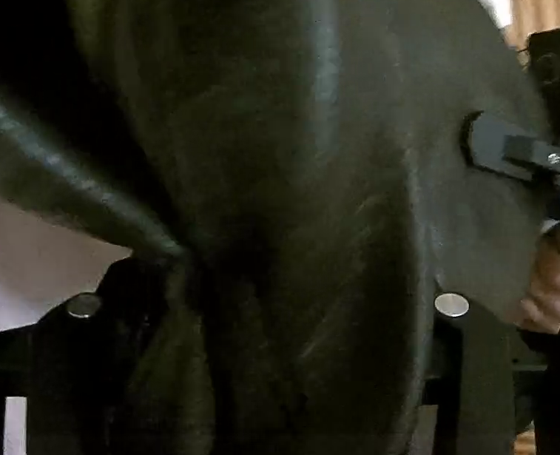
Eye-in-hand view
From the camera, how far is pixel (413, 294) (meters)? 0.081 meters or so.
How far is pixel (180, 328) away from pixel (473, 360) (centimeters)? 5.5 centimeters or so.
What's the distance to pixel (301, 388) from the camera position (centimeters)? Estimated at 8.5 centimeters.
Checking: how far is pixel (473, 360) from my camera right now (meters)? It's 0.077 meters away.
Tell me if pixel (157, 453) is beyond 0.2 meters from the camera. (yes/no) No
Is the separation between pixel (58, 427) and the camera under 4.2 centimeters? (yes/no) No
